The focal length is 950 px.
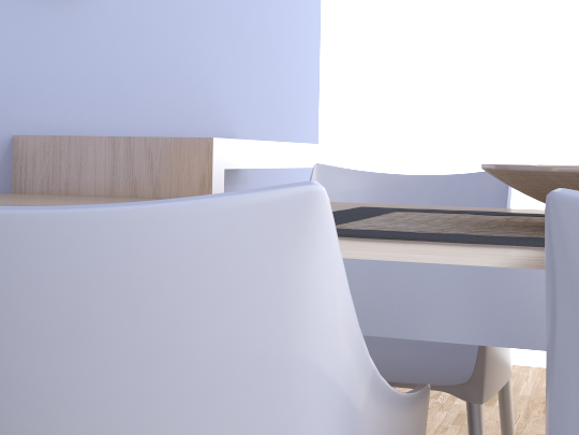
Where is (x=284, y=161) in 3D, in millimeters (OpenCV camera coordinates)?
(-12, -132, 2248)

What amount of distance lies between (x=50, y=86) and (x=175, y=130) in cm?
65

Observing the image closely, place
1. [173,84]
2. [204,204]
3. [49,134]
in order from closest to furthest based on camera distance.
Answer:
[204,204]
[49,134]
[173,84]

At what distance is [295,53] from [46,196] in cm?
199

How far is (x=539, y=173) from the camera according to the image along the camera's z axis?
1106 mm

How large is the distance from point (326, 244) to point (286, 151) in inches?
64.9

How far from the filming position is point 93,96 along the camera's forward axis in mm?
2289

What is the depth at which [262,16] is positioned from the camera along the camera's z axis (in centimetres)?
335

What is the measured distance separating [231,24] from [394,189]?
118cm

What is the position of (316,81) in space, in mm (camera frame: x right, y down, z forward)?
(115, -576, 3992)

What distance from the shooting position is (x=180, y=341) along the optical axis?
2.02ft

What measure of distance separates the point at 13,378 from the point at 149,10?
2.03m

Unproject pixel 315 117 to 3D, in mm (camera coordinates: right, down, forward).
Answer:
(111, -422, 3999)

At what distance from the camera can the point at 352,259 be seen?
849 millimetres

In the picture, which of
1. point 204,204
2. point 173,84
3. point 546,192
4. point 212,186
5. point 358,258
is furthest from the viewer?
point 173,84

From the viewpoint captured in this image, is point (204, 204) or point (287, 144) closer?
point (204, 204)

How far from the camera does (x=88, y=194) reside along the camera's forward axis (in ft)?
6.36

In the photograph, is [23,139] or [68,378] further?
[23,139]

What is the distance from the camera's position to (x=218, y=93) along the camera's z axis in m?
3.01

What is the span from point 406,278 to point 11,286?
0.36m

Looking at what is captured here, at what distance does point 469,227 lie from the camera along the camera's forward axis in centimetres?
124

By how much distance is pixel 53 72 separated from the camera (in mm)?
2118

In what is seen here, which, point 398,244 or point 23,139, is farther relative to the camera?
point 23,139
